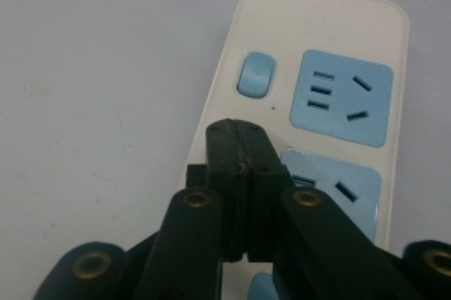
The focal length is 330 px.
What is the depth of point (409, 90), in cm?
15.0
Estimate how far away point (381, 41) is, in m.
0.126
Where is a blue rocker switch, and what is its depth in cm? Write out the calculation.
Location: (255, 74)
Edges: (242, 71), (269, 79)
Size in the image = sqrt((269 - 242)^2 + (79 - 71)^2) = 28 px
True size ≈ 1.1 cm
Distance from the camera = focal length * true size / size in the image = 330 * 1.1 / 28 = 13.0 cm
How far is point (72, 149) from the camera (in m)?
0.150
